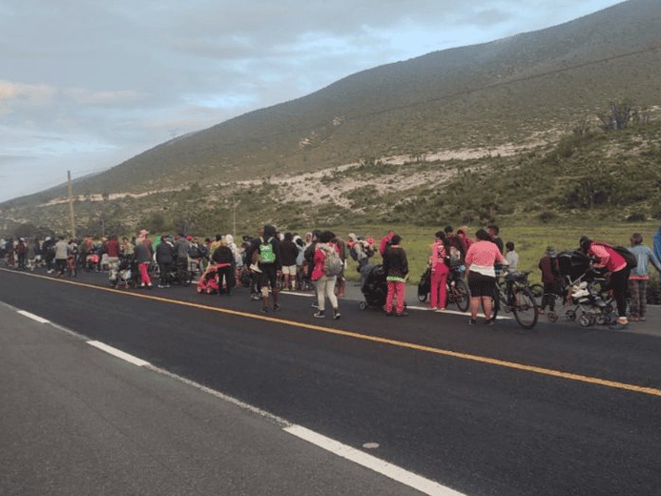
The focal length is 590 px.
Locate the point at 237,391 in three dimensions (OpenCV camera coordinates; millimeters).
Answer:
(-1060, 1645, 6800)

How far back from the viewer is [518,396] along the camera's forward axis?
20.8 feet

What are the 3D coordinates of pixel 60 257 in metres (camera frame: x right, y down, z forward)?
(-12.40, 0.42, 27.30)

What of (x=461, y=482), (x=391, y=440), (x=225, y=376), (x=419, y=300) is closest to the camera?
(x=461, y=482)

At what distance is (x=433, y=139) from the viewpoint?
244ft

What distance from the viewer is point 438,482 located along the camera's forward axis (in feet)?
14.0

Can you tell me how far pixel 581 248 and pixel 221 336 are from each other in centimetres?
687

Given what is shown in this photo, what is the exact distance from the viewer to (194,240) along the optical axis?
24.3 m

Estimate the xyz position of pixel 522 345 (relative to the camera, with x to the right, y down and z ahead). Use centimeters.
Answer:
(292, 149, 904)

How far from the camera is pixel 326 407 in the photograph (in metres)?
6.11

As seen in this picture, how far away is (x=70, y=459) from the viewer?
4.86 m

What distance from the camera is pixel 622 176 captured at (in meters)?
43.7

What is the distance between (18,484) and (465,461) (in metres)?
3.40

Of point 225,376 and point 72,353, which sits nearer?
point 225,376

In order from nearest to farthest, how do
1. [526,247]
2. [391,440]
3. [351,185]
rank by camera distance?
[391,440]
[526,247]
[351,185]

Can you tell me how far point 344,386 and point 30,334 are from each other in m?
7.24

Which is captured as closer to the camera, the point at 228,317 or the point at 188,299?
the point at 228,317

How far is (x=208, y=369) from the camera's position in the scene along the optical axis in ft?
26.0

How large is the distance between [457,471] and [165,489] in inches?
84.2

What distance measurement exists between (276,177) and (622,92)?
42734 mm

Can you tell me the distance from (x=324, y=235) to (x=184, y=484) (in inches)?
332

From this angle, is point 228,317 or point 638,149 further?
point 638,149

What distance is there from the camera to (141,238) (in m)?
19.7
